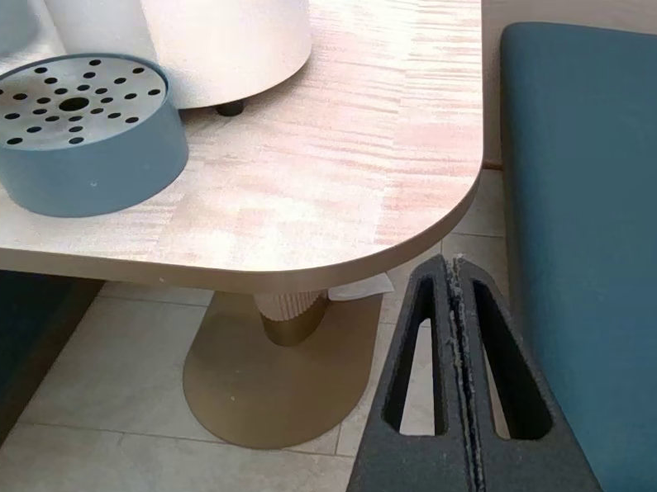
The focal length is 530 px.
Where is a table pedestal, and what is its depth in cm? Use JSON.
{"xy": [278, 364], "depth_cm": 110.1}
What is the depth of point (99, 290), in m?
1.226
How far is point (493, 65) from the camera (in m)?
1.353
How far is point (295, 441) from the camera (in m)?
0.995
